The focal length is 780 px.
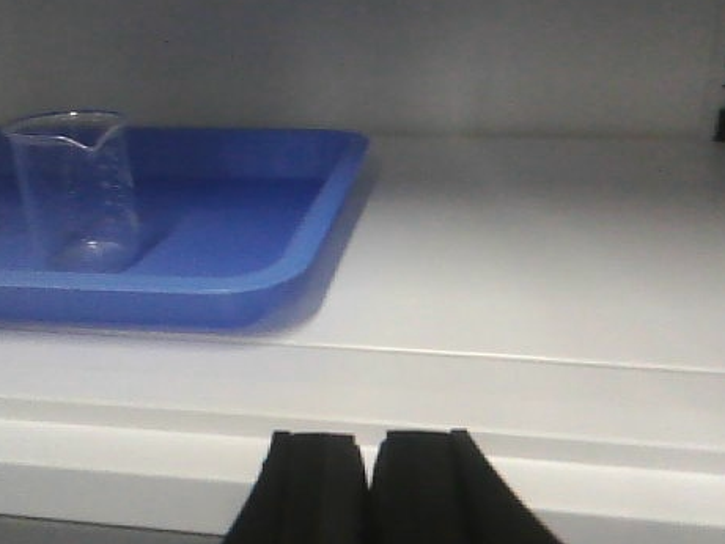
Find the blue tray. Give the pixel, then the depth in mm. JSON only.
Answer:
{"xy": [246, 244], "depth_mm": 426}

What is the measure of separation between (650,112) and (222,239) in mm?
376

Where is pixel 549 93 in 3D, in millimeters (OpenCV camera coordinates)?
(150, -144, 629)

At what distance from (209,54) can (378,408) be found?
17.84 inches

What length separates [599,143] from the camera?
23.34 inches

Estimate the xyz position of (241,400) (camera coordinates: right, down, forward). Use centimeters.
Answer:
(-4.6, 4.9, 29.8)

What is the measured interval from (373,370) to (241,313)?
6.1 cm

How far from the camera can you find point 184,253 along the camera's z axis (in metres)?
0.416

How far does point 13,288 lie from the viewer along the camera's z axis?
32.0 cm

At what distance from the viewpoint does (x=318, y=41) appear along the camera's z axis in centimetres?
63.9

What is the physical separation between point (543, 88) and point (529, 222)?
20.9 centimetres

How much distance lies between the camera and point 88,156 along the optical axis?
37.9 cm

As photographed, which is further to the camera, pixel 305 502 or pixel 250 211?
pixel 250 211

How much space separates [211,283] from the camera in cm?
32.0

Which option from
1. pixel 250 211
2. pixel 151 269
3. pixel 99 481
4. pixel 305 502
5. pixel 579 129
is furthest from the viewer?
pixel 579 129

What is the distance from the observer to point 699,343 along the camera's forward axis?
327mm

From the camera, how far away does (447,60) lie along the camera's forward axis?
63.0cm

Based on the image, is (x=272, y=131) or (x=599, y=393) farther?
(x=272, y=131)
